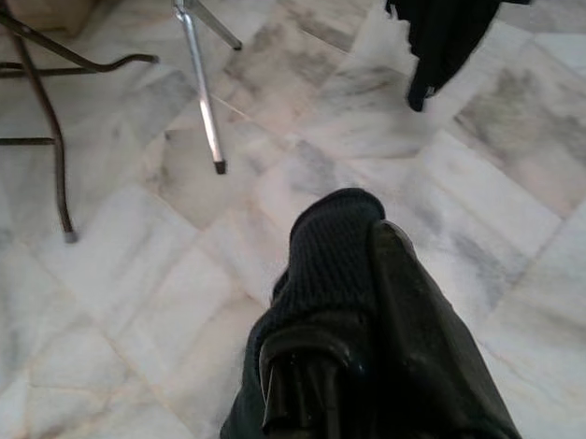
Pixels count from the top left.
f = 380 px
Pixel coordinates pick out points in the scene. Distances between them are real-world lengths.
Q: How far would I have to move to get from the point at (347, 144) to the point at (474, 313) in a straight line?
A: 0.458 m
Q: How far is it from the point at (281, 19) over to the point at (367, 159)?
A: 0.619 m
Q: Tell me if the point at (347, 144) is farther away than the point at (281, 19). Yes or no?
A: no
